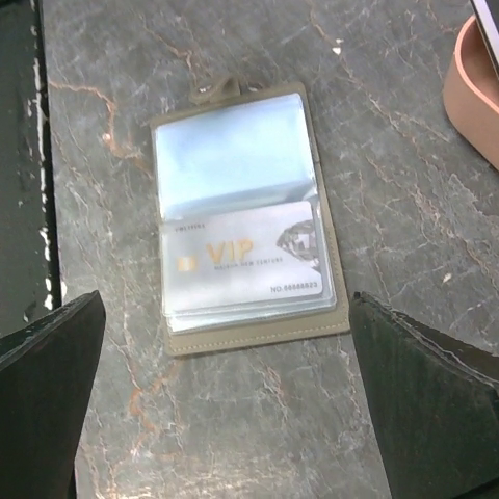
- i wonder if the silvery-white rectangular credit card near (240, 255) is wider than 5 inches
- nope
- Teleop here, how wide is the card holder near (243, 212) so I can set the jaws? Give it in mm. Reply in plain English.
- To fit around the card holder near (243, 212), the fingers should spread 101 millimeters.
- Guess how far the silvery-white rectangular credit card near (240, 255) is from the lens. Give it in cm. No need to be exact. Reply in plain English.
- The distance from the camera to the silvery-white rectangular credit card near (240, 255) is 26 centimeters.
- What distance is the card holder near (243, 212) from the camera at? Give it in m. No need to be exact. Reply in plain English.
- The z-distance from the camera to the card holder near (243, 212) is 0.26 meters.
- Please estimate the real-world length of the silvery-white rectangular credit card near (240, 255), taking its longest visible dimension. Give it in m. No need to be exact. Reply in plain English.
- Measured along its longest side, the silvery-white rectangular credit card near (240, 255) is about 0.09 meters.
